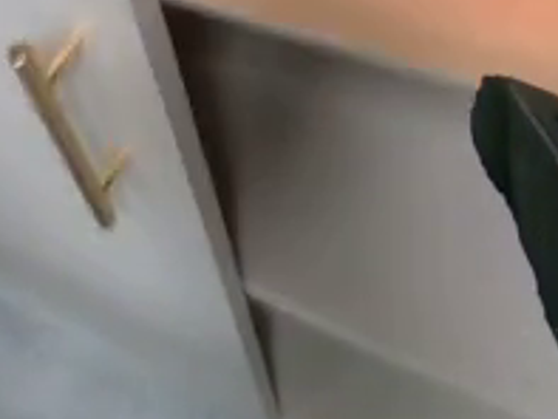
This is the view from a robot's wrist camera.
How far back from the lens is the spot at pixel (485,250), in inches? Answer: 24.8in.
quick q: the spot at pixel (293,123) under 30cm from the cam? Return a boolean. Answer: False
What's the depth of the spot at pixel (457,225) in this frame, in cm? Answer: 63.9cm.
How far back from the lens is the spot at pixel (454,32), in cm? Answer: 25.0cm.
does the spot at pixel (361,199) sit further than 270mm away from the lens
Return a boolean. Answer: True
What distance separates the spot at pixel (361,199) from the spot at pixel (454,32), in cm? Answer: 39.8cm.
